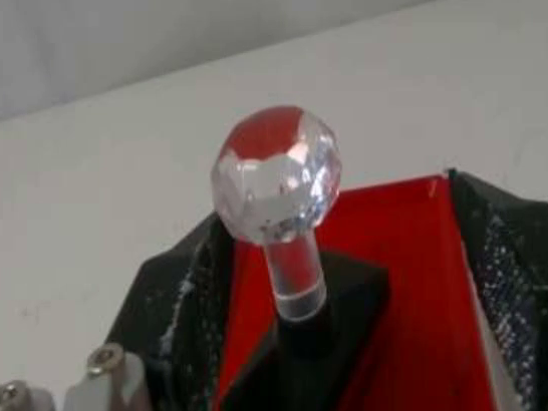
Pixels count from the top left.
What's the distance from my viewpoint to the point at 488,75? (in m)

About 0.267 m.

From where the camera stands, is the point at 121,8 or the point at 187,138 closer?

The point at 187,138.

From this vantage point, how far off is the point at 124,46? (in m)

About 0.381 m.

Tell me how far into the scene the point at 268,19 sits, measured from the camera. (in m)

About 0.364 m.

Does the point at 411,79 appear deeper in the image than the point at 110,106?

No.

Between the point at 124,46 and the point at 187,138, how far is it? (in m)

About 0.109 m.

